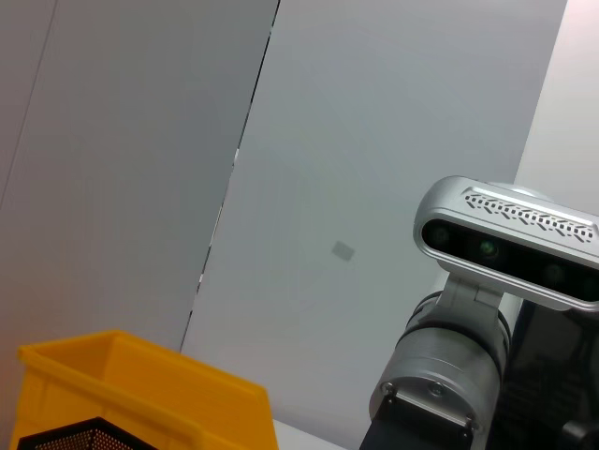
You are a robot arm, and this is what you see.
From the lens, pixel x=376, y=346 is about 83 cm away.
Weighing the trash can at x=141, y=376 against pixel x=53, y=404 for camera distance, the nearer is pixel x=53, y=404.
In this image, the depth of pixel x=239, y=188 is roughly 87 cm.
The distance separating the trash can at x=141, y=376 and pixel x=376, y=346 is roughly 36 cm.
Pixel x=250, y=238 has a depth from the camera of 86 cm.
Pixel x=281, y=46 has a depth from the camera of 86 cm.
